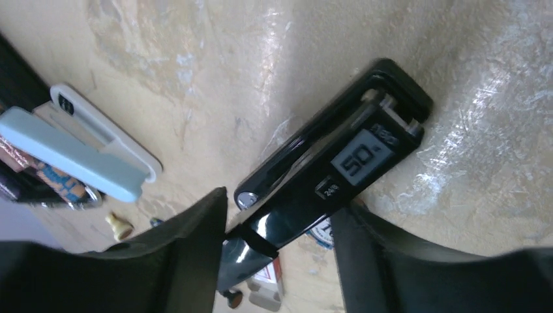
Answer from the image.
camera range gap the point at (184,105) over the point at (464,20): 8.7cm.
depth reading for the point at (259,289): 31.2cm.
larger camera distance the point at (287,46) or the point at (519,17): The point at (287,46).
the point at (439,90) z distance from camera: 11.1cm.
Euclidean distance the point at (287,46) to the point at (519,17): 8.2cm.
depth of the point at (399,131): 9.3cm.
